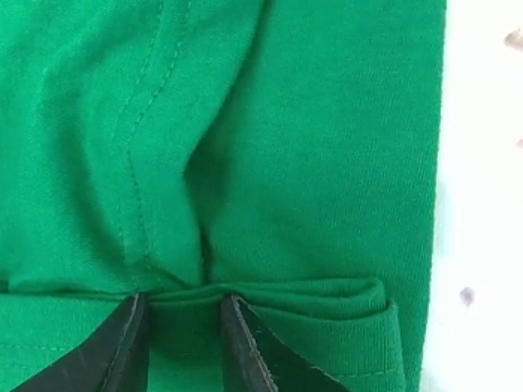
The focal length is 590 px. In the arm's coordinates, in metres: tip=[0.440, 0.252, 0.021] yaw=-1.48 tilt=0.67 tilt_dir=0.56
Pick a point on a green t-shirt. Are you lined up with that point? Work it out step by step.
Green t-shirt: pixel (47, 95)
Spot straight below the gripper: (184, 310)
Error right in the image ≈ -0.032 m
Error up in the image ≈ 0.052 m
Image right, in the arm's axes = (cos(yaw), sin(yaw)) = (cos(-1.48), sin(-1.48)) = (0.091, -0.996)
Image up, in the arm's axes = (-sin(yaw), cos(yaw)) = (0.996, 0.091)
Move = error right × image right + error up × image up = -0.032 × (0.091, -0.996) + 0.052 × (0.996, 0.091) = (0.049, 0.037) m
Target = tip + move = (0.440, 0.252) + (0.049, 0.037) = (0.489, 0.289) m
Distance to move = √(0.049² + 0.037²) = 0.061 m
Lined up (within 0.02 m)? 0.061 ≥ 0.02, so no
